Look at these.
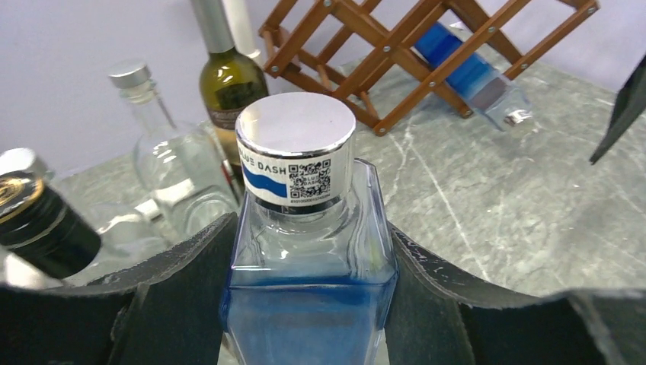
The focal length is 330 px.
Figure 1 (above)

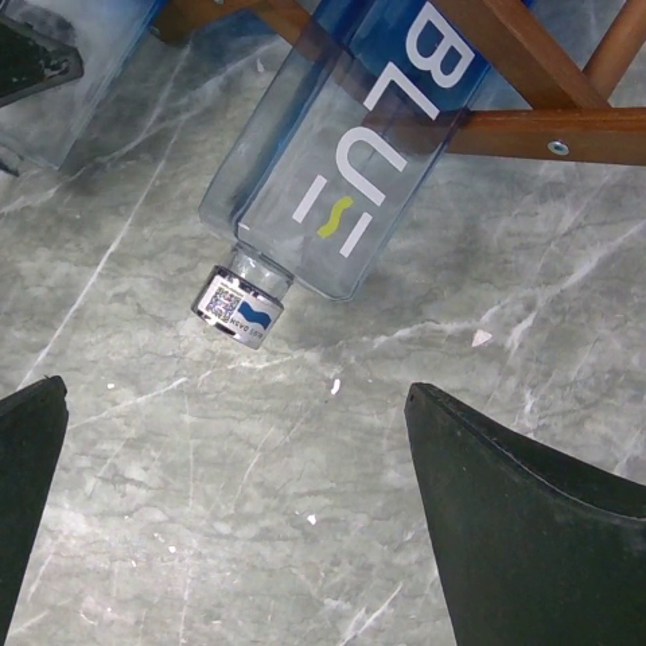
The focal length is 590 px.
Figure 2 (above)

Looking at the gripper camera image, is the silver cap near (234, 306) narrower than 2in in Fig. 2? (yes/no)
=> Yes.
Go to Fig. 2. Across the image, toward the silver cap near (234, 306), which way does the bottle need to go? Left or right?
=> left
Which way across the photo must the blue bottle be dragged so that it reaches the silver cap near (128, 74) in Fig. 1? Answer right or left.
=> left
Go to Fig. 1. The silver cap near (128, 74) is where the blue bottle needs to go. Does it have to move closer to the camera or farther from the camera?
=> closer
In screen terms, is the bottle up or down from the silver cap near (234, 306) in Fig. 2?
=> up
